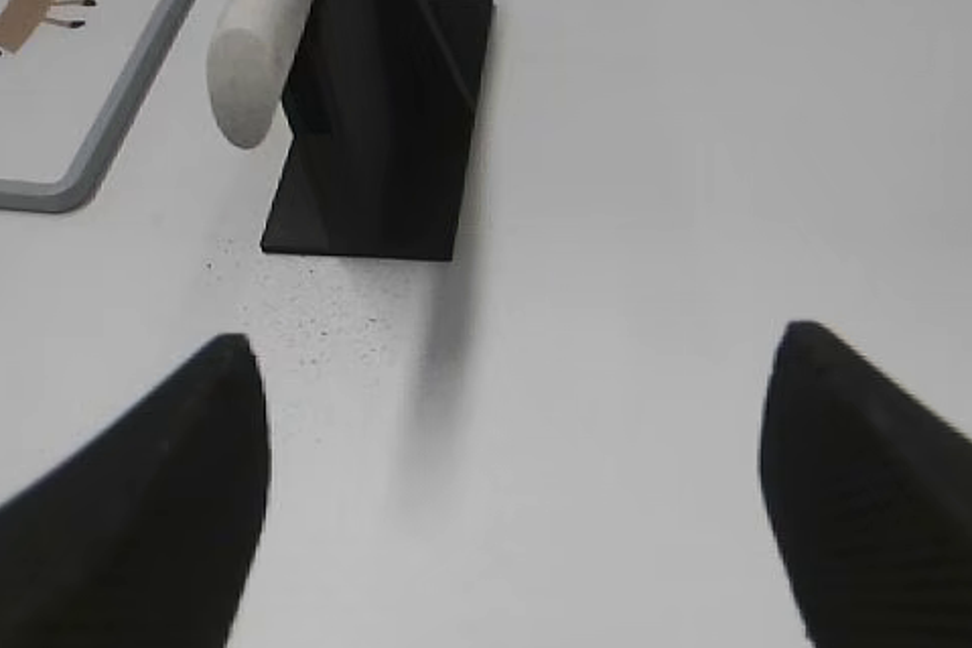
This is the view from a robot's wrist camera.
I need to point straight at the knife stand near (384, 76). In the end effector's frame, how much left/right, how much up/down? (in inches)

Shift 1.9 in to the left and 1.8 in down.

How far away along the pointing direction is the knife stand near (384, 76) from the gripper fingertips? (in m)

Around 0.279 m forward.

